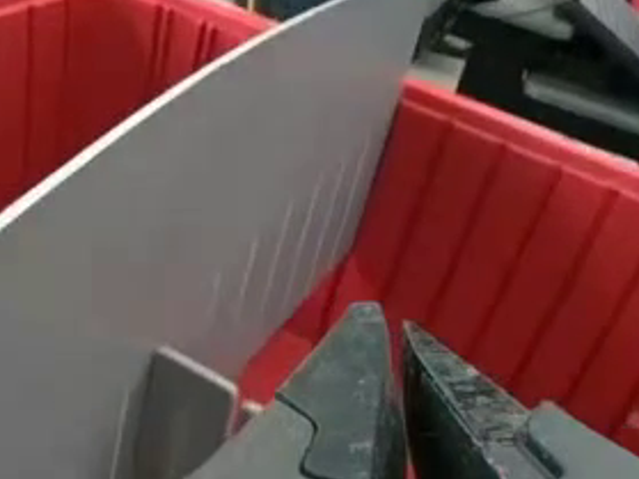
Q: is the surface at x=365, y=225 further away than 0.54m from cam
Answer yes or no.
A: no
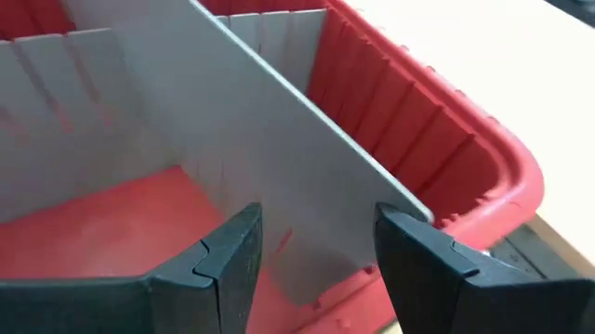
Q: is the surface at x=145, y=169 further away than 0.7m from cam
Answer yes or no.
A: no
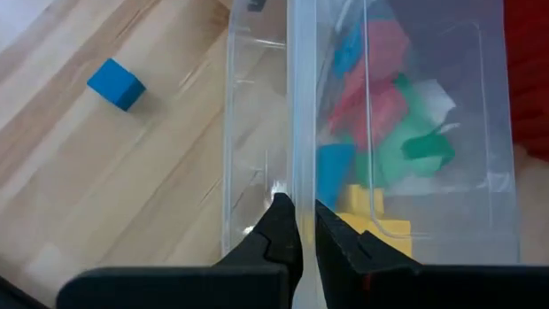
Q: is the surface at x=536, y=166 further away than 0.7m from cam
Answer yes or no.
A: no
